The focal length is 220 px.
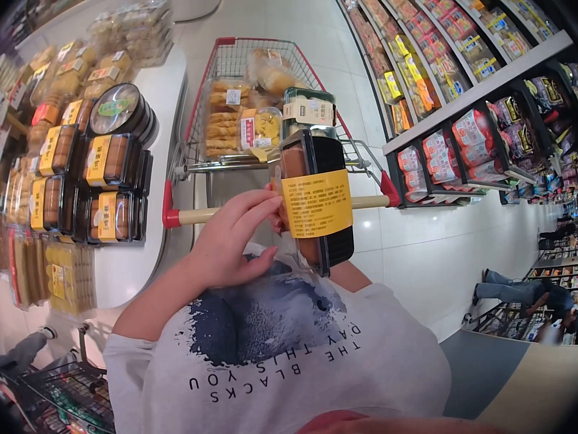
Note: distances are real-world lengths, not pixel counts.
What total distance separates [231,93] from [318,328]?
61.1cm

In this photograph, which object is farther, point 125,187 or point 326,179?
point 125,187

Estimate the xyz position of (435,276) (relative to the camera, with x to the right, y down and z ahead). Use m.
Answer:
(1.321, 0.544, 1.633)

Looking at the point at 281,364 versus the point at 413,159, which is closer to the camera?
the point at 281,364

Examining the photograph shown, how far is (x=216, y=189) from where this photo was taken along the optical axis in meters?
1.336

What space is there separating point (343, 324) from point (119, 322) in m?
0.305

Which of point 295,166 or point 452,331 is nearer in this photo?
point 295,166

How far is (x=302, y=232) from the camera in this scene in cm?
22.7

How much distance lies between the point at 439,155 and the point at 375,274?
0.973 m

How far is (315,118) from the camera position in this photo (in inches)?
22.57

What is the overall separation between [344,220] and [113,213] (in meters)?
0.558

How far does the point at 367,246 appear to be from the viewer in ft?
5.142

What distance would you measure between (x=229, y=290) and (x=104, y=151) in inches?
18.65

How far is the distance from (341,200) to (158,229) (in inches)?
23.26

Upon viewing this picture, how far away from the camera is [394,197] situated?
48.3 cm

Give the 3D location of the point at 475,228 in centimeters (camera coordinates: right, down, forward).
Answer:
(210.3, 13.4, 185.0)

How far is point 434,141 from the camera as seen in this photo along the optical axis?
120.5 cm

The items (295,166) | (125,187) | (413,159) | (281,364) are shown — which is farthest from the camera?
(413,159)

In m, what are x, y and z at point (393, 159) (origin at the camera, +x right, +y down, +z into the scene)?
(0.828, -0.453, 1.580)

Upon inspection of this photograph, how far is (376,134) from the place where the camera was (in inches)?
67.07

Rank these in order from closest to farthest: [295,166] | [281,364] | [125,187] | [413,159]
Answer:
[281,364] < [295,166] < [125,187] < [413,159]

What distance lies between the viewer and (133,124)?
1.516ft

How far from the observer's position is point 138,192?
1.784ft
